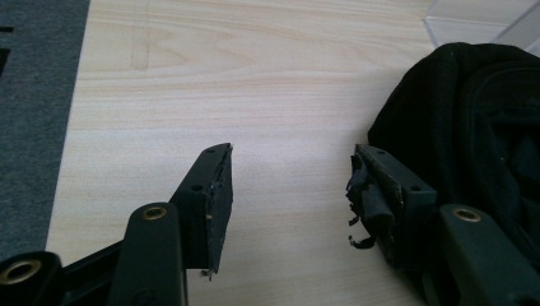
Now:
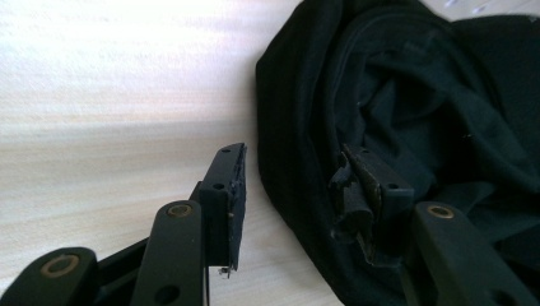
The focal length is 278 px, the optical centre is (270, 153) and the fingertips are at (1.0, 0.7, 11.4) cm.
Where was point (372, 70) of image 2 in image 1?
[499, 131]
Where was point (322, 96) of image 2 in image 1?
[461, 149]
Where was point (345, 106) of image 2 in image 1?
[486, 164]
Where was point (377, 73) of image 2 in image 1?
[505, 133]
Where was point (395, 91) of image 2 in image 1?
[535, 147]
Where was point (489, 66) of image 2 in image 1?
out of view
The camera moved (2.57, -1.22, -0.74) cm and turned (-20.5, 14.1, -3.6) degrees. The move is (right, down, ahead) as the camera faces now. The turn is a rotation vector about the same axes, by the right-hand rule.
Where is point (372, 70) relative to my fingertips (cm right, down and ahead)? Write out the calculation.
In image 1: (499, 131)
Lens distortion: small
Without the rotation = (499, 131) rotated by (20.5, -14.1, 3.6) degrees = (418, 47)
Parallax in x = 418 - 372 = 46 px
Pixels from centre = 418 - 270 = 148 px
Depth = (focal length * move right - pixels from centre * move ahead) / parallax = (278 * 2.57 - 148 * (-0.74)) / 46 = (714.46 - (-109.52)) / 46 = 823.98 / 46 = 17.9 cm
Right of the camera = (x - centre x) * depth / focal length = (372 - 270) * 17.9 / 278 = 6.6 cm
Down from the camera = (y - centre y) * depth / focal length = (70 - 153) * 17.9 / 278 = -5.3 cm
Offset = (right, down, depth) - fingertips = (6.6, -5.3, 17.9) - (1.0, 0.7, 11.4) = (5.6, -6.0, 6.5) cm
Is that point where the fingertips would close? no
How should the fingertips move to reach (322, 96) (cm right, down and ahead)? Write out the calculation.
In image 1: (461, 149)
Lens distortion: small
Without the rotation = (461, 149) rotated by (20.5, -14.1, 3.6) degrees = (384, 61)
Parallax in x = 384 - 322 = 62 px
Pixels from centre = 384 - 270 = 114 px
Depth = (focal length * move right - pixels from centre * move ahead) / parallax = (278 * 2.57 - 114 * (-0.74)) / 62 = (714.46 - (-84.36)) / 62 = 798.82 / 62 = 12.9 cm
Right of the camera = (x - centre x) * depth / focal length = (322 - 270) * 12.9 / 278 = 2.4 cm
Down from the camera = (y - centre y) * depth / focal length = (96 - 153) * 12.9 / 278 = -2.6 cm
Offset = (right, down, depth) - fingertips = (2.4, -2.6, 12.9) - (1.0, 0.7, 11.4) = (1.4, -3.3, 1.5) cm
Is that point where the fingertips would close? no
